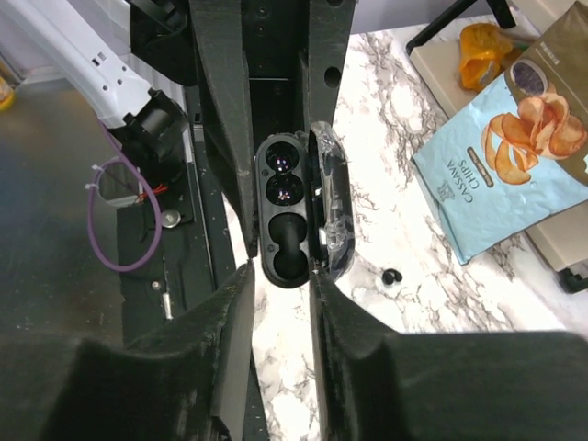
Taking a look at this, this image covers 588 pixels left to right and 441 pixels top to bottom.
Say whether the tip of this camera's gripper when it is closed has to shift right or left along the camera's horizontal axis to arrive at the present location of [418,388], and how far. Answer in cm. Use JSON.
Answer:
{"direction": "right", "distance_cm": 1.7}

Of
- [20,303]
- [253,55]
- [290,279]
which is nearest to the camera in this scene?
[290,279]

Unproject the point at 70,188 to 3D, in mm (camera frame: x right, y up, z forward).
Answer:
(-352, 52, 557)

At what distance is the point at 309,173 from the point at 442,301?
16.14 inches

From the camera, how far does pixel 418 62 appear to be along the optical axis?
2.210ft

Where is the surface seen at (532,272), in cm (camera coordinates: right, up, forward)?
(34.2, -7.2, 51.7)

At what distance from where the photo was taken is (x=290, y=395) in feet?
1.45

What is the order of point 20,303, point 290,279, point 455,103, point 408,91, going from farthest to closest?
1. point 408,91
2. point 455,103
3. point 20,303
4. point 290,279

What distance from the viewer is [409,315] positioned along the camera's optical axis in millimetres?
486

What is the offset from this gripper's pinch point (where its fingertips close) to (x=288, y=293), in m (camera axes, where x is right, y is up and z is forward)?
(-0.004, -0.078, 0.347)

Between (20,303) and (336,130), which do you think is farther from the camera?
(336,130)

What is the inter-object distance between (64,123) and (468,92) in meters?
0.70

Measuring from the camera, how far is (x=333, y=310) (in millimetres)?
93

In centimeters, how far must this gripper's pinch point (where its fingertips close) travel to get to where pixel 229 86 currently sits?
8.3

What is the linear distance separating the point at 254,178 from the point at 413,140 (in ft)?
1.70

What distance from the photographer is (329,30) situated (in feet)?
0.53

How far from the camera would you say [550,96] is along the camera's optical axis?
0.41m

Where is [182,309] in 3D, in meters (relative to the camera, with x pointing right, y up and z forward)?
(-0.153, -0.116, 0.482)

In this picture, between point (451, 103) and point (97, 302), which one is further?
point (451, 103)

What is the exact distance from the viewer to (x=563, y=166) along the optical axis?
392 millimetres

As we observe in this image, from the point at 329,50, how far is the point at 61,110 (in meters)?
0.64

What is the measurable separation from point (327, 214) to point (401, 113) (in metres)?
0.57

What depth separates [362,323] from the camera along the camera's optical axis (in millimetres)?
84

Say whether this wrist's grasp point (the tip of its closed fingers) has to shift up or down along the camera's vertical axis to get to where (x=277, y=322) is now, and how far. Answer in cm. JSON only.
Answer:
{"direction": "down", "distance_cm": 11.4}

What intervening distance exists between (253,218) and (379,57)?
2.151 feet

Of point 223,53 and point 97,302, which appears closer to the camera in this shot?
point 223,53

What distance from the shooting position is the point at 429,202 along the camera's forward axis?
0.56m
